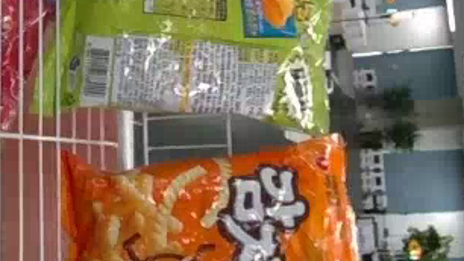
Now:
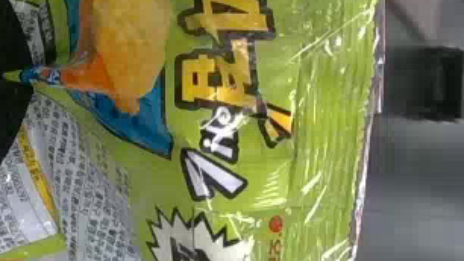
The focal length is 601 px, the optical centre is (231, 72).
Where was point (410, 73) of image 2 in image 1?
hidden
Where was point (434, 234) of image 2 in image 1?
hidden
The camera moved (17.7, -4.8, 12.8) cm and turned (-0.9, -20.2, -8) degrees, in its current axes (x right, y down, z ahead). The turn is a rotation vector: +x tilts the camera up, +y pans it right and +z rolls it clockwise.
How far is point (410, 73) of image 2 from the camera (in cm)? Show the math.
In image 1: hidden, so can't triangulate
Depth: about 354.1 cm
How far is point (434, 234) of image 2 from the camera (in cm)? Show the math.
In image 1: hidden, so can't triangulate
Depth: about 394.0 cm
